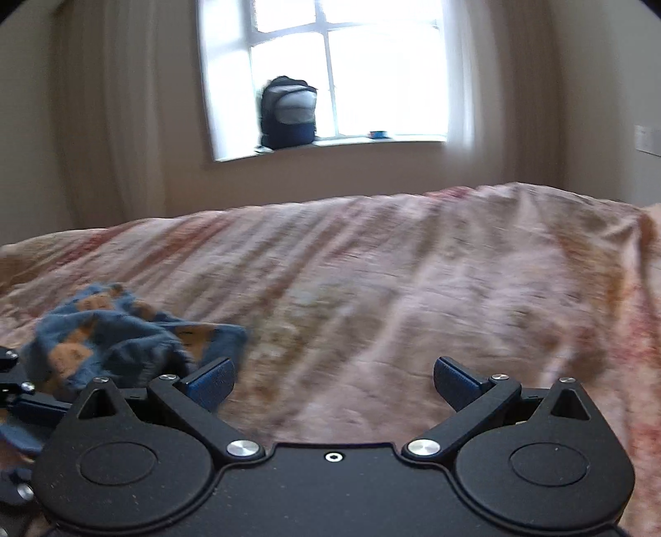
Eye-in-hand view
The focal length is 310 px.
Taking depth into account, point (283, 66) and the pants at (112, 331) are 2.39m apart.
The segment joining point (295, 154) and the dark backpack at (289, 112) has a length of 0.25m.
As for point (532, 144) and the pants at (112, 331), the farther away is point (532, 144).
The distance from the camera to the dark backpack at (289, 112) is 1.46m.
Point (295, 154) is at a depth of 1.50m.
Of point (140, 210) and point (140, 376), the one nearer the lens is point (140, 376).
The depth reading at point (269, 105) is 1.44m.
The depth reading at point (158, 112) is 1.40m.
